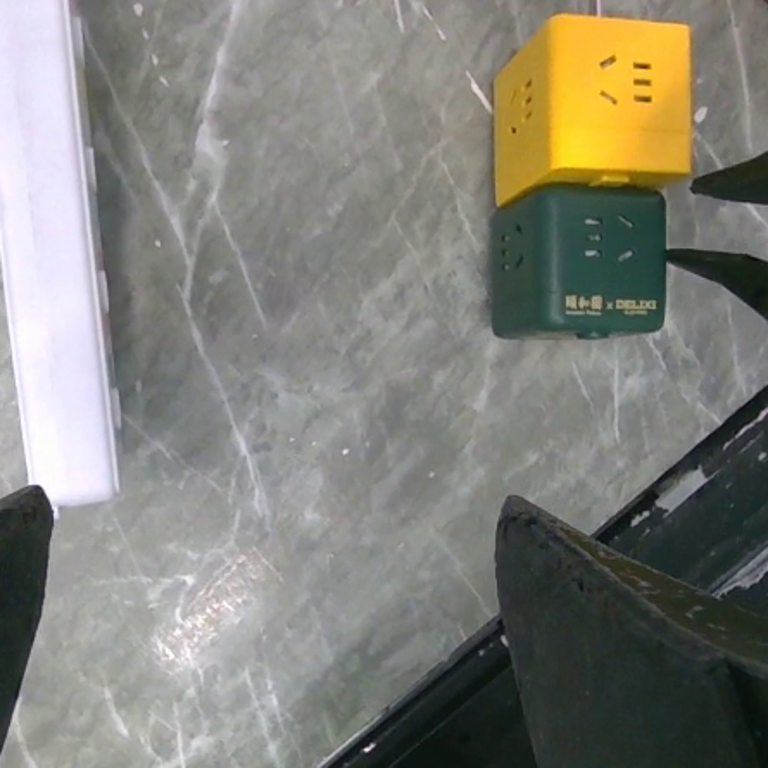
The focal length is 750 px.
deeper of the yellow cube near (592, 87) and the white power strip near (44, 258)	The yellow cube
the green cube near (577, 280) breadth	69 millimeters
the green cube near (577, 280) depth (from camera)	293 millimeters
